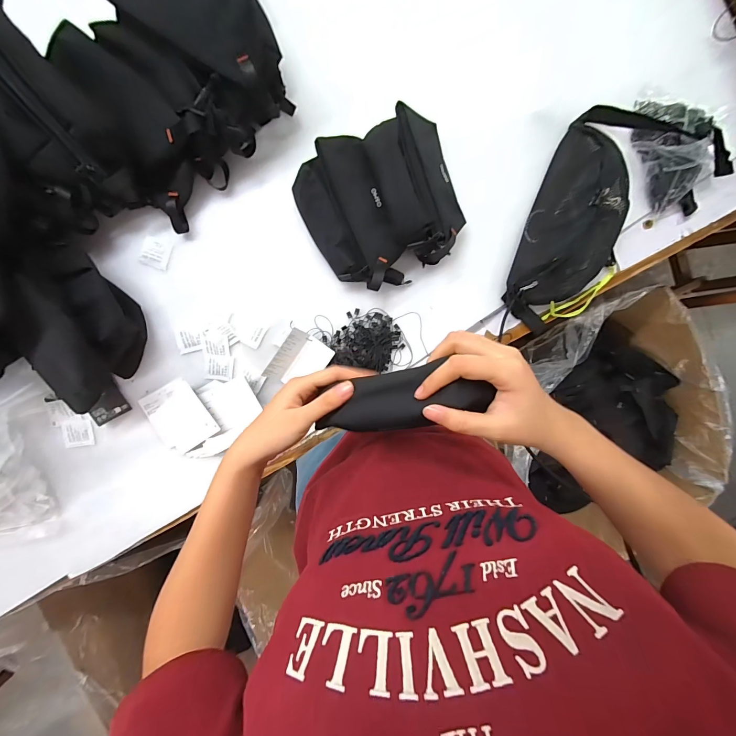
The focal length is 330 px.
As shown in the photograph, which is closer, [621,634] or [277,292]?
[621,634]

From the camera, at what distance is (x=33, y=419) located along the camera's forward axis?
491mm

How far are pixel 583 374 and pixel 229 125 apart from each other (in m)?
1.02

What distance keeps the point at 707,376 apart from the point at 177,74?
48.27 inches

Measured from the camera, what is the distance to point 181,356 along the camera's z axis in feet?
1.70

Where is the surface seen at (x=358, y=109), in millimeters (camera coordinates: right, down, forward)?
(-15, -404, 509)

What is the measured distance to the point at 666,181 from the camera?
0.54 meters

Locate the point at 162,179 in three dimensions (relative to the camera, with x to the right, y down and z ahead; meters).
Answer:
(-0.291, -0.267, 0.460)

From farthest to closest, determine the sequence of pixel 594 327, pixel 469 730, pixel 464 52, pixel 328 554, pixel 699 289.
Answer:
pixel 699 289 → pixel 594 327 → pixel 464 52 → pixel 328 554 → pixel 469 730

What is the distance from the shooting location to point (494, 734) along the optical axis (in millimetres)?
150

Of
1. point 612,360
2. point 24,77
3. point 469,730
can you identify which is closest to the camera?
point 469,730

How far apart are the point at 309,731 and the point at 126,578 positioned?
0.84 meters

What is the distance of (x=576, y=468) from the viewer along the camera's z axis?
28.5cm

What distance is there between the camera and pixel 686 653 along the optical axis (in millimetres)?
160

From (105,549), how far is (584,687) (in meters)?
0.70

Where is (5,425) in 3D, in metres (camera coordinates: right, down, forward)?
(-0.519, 0.083, 0.465)

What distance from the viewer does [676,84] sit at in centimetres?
55.7

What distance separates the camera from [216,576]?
1.040 ft

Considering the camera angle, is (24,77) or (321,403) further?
(24,77)

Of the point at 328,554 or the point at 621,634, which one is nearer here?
the point at 621,634

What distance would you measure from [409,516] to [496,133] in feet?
2.04

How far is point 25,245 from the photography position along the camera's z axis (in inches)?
15.83

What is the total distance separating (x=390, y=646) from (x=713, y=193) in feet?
2.80
